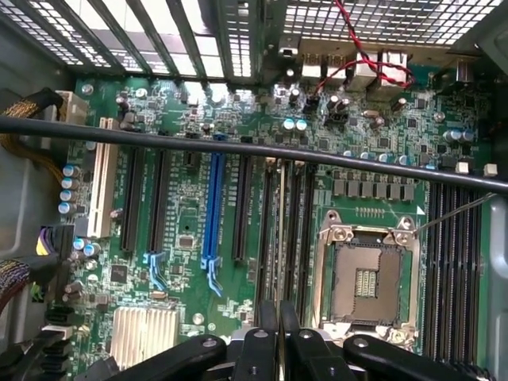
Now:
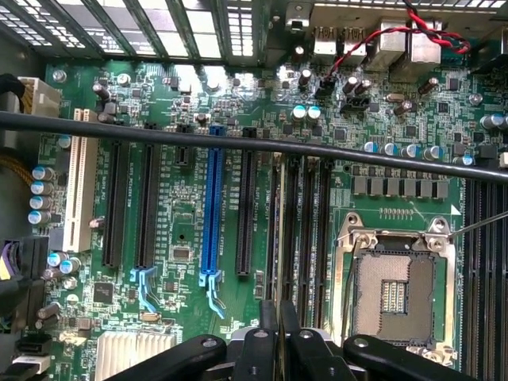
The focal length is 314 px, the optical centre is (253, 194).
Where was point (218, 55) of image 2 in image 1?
[222, 75]
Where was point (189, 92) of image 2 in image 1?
[196, 105]
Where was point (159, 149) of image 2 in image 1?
[170, 153]
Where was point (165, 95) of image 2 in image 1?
[176, 107]
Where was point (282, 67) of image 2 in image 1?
[276, 86]
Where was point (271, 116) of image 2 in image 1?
[265, 127]
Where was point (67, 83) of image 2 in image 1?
[93, 95]
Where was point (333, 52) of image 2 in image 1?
[318, 75]
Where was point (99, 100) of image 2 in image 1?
[120, 110]
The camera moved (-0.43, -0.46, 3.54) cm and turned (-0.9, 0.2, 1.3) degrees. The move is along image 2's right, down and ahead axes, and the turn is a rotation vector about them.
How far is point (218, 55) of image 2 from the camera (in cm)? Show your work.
Match in image 1: (222, 75)
Lens distortion: small
With the camera's turn undone = (222, 75) rotated by (0.9, -0.2, -1.3) degrees = (218, 70)
Disparity in y = 70 - 55 = 15 px
Pixels from centre = 70 - 194 = -124 px
Depth = (focal length · move down - pixels from centre · move ahead) / disparity = (314 · (-0.46) - (-124) · 3.54) / 15 = (-144.44 - (-438.96)) / 15 = 294.52 / 15 = 19.6 cm
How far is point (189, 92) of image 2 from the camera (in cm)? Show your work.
Match in image 1: (196, 105)
Lens distortion: small
With the camera's turn undone = (196, 105) rotated by (0.9, -0.2, -1.3) degrees = (193, 101)
Disparity in y = 101 - 92 = 9 px, too small to triangulate
Depth by eye ≈ 20.2 cm
